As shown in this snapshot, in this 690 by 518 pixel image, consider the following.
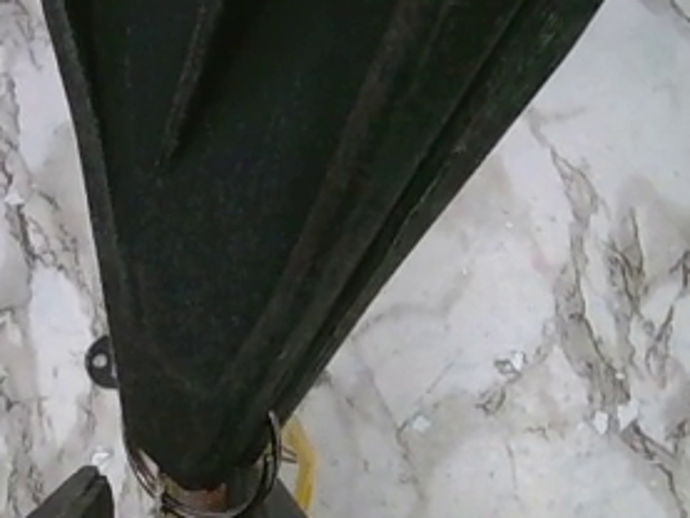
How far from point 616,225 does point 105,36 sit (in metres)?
0.334

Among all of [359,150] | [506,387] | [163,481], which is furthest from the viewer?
[506,387]

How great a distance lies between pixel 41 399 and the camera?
36.9 centimetres

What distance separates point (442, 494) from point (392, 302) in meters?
0.079

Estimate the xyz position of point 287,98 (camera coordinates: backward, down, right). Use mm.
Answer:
(-102, -16, -6)

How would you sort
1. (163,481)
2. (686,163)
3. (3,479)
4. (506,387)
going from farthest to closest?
(686,163) → (506,387) → (3,479) → (163,481)

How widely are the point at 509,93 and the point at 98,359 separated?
0.293m

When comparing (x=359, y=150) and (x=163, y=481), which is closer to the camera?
(x=359, y=150)

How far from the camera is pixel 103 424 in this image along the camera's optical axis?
36.6cm

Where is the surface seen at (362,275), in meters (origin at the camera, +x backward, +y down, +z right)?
(-0.111, 0.002, 0.002)

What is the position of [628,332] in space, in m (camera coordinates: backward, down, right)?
(-0.396, 0.030, 0.109)

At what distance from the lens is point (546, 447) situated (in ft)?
1.226

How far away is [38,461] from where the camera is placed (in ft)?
1.175

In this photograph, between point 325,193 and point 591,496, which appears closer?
point 325,193

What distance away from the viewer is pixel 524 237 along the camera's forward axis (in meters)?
0.411

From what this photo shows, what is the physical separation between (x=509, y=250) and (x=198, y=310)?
31.2 centimetres

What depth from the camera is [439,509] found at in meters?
0.361

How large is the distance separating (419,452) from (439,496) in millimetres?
18

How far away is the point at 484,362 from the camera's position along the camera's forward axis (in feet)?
1.269

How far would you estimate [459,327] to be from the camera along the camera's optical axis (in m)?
0.393

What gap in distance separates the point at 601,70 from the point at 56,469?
0.936 ft

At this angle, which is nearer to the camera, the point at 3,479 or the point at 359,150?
the point at 359,150

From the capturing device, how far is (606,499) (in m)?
0.367
